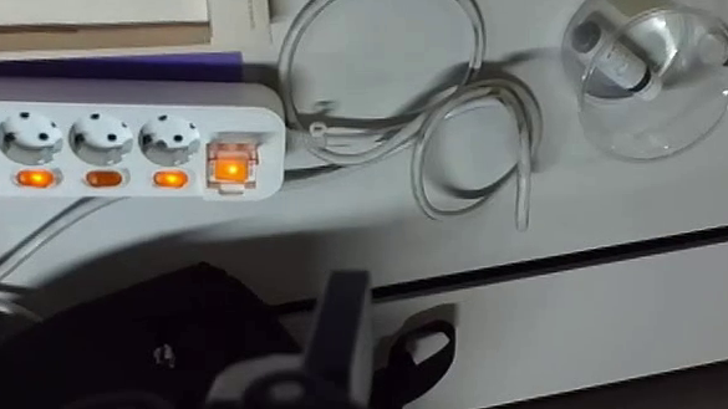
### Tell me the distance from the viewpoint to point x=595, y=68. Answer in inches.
25.6 in.

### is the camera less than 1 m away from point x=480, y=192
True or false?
true

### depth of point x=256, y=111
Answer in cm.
I'd say 60.4 cm.

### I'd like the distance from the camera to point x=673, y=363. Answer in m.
Maybe 0.884 m.

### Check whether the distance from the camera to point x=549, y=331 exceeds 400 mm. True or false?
true

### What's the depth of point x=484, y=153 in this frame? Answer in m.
The camera is 0.697 m from point x=484, y=153.

